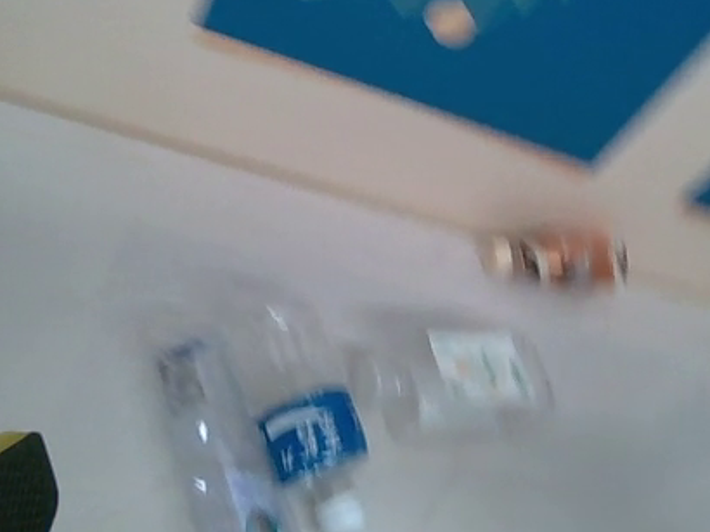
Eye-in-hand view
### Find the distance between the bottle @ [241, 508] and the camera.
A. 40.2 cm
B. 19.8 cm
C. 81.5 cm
A. 40.2 cm

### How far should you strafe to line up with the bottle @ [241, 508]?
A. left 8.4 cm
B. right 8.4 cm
A. left 8.4 cm

